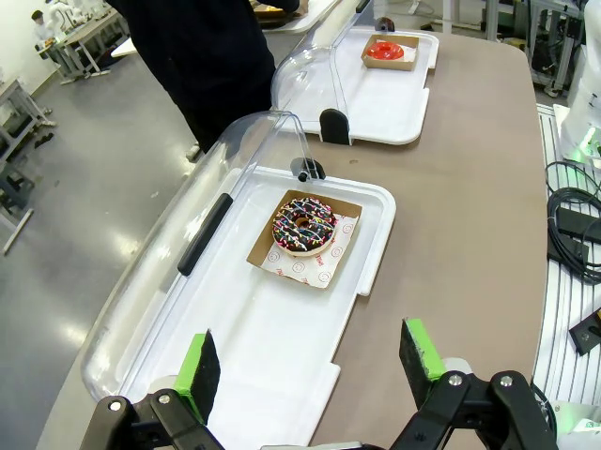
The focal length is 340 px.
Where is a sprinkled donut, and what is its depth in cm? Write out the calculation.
Location: (305, 222)
Opposite edges: (288, 253), (319, 200)
Apparent size = sqrt((319 - 288)^2 + (253 - 200)^2) = 61 px
Real size: about 9.2 cm
Distance from the camera = focal length * real size / apparent size = 340 * 9.2 / 61 = 51.3 cm
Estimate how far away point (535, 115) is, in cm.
57.6
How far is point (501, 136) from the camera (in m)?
0.56
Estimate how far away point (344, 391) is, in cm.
39.6
